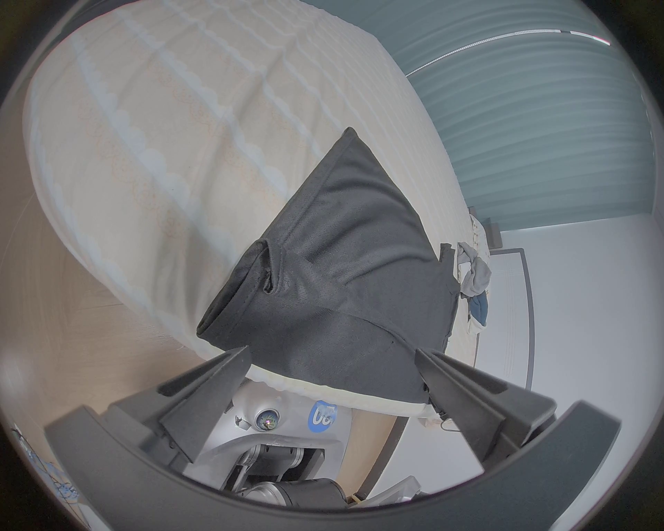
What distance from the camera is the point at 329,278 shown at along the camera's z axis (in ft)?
0.560

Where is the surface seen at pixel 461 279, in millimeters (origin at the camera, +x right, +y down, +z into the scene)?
(526, 58, 623)

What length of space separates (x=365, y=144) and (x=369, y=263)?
18.5 cm

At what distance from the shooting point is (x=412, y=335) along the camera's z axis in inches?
11.21

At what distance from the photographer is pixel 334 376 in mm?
177

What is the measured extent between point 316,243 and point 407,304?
19.3 cm

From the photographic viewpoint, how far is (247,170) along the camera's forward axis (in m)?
0.132

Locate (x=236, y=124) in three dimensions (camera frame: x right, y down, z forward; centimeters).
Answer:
(-8.3, -12.5, 12.2)

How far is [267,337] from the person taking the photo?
132mm

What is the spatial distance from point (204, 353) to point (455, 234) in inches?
33.37

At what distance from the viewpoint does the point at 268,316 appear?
133mm

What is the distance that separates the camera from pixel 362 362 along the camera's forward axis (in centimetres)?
20.1

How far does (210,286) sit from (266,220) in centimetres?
6.9

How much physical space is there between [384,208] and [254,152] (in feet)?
0.599

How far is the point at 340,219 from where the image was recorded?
0.621 feet

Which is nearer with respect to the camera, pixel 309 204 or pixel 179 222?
pixel 179 222

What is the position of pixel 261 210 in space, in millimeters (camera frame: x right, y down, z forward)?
(-58, -46, 141)

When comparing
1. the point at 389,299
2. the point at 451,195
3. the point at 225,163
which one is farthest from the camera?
the point at 451,195

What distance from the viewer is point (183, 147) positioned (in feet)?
0.313

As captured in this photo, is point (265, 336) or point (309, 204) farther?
point (309, 204)

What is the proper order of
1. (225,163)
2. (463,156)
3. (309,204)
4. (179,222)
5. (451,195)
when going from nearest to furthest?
(179,222), (225,163), (309,204), (451,195), (463,156)

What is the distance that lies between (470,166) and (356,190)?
1789mm

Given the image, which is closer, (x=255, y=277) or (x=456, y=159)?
(x=255, y=277)
